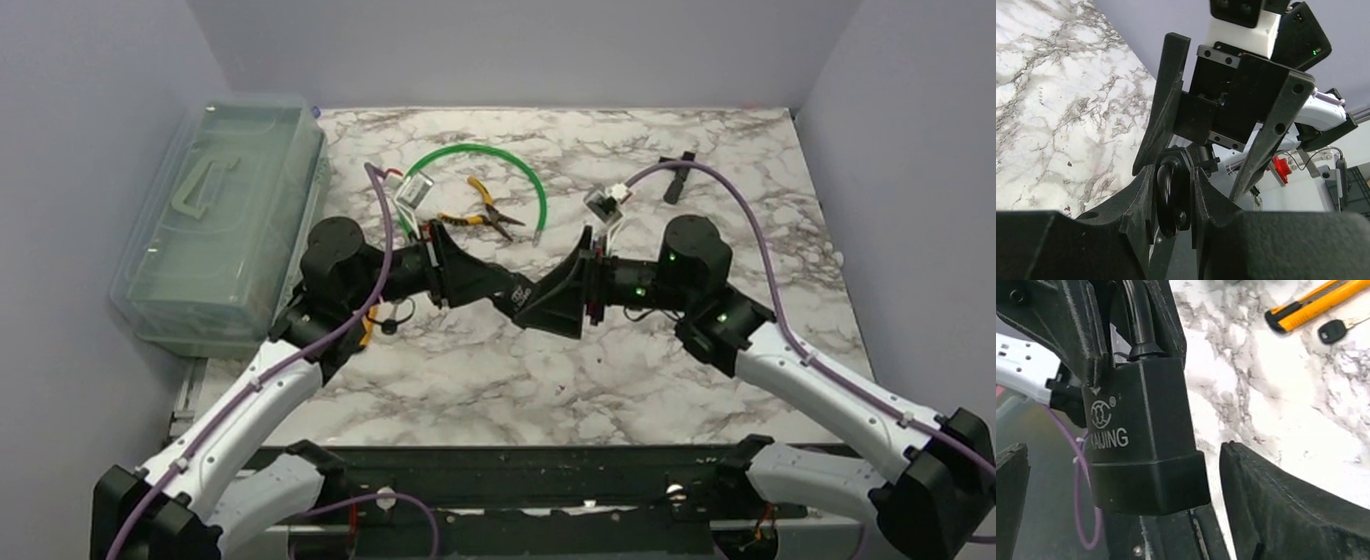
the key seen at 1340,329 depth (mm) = 428
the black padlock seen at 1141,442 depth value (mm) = 117
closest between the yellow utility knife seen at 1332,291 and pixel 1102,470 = pixel 1102,470
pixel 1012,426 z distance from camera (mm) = 794
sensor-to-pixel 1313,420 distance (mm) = 411
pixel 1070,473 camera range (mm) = 607
